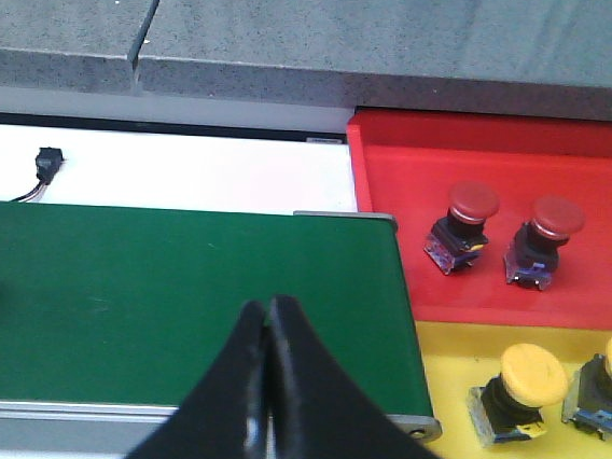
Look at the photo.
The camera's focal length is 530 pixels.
In the wrist camera view, aligning the jaws with the yellow tray at 450,379 takes a move of 130 mm right and 189 mm down.
Measured at the fingertips, my distance to the red tray at 483,272 is 385 mm.
Projected onto the approach axis, the distance from the fingertips to the yellow tray at 450,379 comes to 218 mm.
